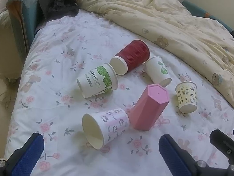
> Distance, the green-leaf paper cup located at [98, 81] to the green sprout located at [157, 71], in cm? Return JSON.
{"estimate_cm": 18.6}
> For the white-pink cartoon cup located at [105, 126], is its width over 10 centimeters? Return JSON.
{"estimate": false}
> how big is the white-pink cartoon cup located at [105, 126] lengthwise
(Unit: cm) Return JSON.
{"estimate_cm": 9.1}
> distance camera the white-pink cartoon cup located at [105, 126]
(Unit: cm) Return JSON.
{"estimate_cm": 22.2}
